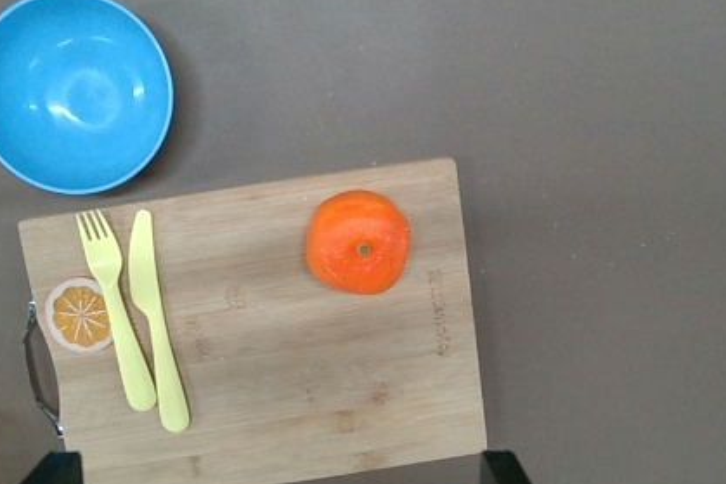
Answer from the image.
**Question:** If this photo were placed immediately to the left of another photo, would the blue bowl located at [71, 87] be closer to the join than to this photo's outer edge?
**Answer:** No.

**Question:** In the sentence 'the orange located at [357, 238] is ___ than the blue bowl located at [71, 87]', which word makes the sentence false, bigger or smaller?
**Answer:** Bigger.

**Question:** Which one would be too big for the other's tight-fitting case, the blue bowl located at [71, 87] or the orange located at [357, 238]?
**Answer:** The blue bowl.

